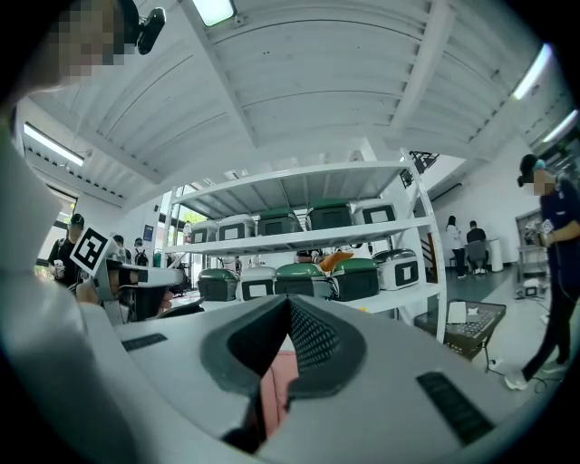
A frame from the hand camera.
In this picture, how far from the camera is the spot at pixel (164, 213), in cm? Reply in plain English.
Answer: In this image, the depth of the spot at pixel (164, 213) is roughly 382.4 cm.
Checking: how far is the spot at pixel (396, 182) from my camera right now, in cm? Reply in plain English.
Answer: The spot at pixel (396, 182) lies at roughly 119.3 cm from the camera.
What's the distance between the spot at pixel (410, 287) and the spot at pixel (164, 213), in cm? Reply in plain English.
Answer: Going straight from the spot at pixel (410, 287) to the spot at pixel (164, 213) covers 617.4 cm.
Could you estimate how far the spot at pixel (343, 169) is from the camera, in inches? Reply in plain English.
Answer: From the lens, the spot at pixel (343, 169) is about 32.1 in away.
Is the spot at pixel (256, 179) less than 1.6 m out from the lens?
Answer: Yes.
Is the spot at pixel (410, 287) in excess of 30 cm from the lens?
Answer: Yes.
